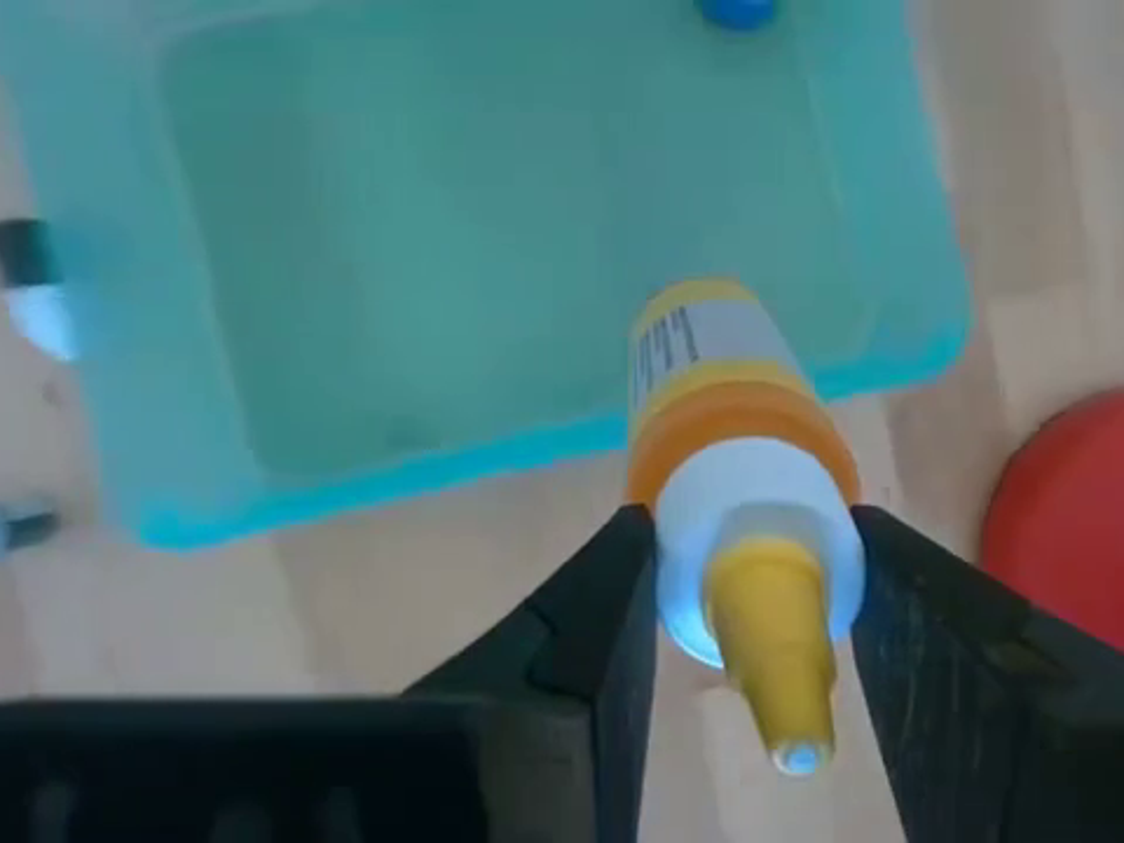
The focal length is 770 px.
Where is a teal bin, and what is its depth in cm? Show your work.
Position in the image: (380, 195)
Edges: (67, 277), (919, 97)
Apparent size = √((919 − 67)² + (277 − 97)²) = 871 px
Real size ≈ 30.3 cm
Depth = focal length × real size ÷ apparent size = 770 × 30.3 ÷ 871 = 26.8 cm
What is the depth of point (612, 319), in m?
0.28
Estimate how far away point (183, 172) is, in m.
0.27
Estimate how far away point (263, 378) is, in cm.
27.3
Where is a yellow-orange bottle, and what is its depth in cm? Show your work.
Position in the image: (741, 457)
Edges: (659, 532), (850, 520)
Apparent size = √((850 − 659)² + (532 − 520)²) = 191 px
Real size ≈ 2.3 cm
Depth = focal length × real size ÷ apparent size = 770 × 2.3 ÷ 191 = 9.3 cm
